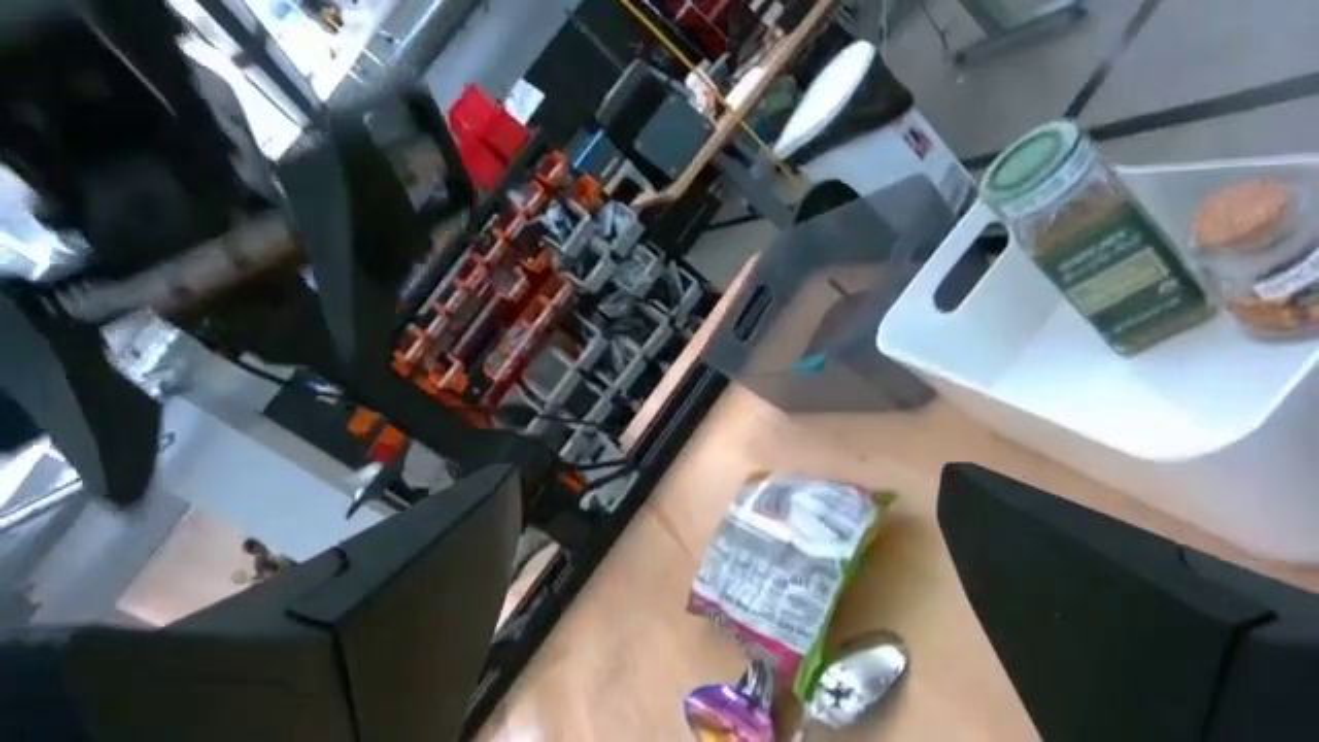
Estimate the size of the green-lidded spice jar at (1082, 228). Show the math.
True size ≈ 11.2 cm
Edges: (1016, 143), (1167, 337)
Apparent size = √((1167 − 1016)² + (337 − 143)²) = 246 px
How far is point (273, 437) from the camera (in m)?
4.55
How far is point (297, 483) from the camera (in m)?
4.63
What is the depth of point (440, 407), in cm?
60.5
